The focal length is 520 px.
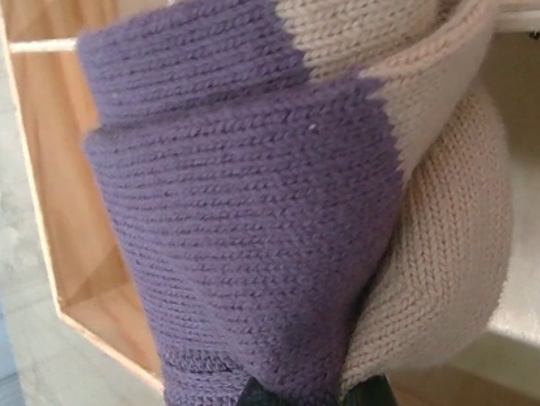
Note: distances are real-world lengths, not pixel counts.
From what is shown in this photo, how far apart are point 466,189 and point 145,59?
0.050m

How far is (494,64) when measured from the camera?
0.374 feet

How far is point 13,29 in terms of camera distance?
19.7cm

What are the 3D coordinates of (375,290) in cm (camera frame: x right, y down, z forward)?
(1.6, 1.3, 7.9)

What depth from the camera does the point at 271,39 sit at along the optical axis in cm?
6.4

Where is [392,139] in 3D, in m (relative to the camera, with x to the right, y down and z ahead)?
(0.016, -0.008, 0.067)

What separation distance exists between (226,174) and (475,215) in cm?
3.8

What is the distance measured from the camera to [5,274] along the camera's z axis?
0.454m

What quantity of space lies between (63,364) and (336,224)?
1.291 feet

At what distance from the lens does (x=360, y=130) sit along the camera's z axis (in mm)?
65

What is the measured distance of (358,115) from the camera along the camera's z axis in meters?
0.064

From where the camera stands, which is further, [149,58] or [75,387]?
[75,387]

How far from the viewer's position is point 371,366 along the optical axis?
0.078 m

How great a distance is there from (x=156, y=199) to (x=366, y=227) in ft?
0.100

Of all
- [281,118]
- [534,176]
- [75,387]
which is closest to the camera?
[281,118]

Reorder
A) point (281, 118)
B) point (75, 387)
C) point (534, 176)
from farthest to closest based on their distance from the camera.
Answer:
point (75, 387)
point (534, 176)
point (281, 118)

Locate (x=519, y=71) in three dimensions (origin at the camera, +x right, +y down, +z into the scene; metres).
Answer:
(0.056, -0.029, 0.110)

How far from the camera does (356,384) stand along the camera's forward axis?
0.253 feet

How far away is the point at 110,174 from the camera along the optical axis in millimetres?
80

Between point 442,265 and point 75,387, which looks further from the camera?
point 75,387

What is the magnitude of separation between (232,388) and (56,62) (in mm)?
169

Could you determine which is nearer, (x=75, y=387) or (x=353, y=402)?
(x=353, y=402)

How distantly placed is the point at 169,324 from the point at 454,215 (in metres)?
0.050
